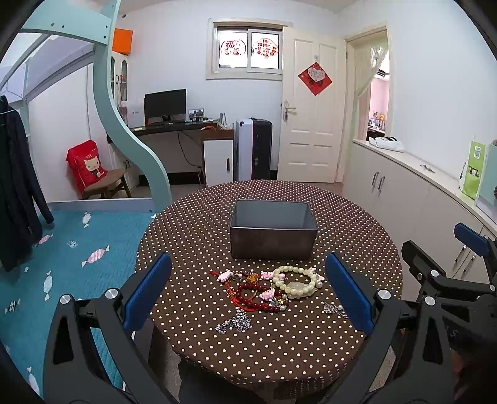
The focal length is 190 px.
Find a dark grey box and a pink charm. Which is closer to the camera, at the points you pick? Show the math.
Dark grey box: pixel (264, 229), depth ≈ 29.2 cm
Pink charm: pixel (268, 295), depth ≈ 24.6 cm
Depths: 24.6 < 29.2
Closer: pink charm
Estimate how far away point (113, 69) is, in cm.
129.9
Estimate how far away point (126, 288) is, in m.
0.067
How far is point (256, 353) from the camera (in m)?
0.175
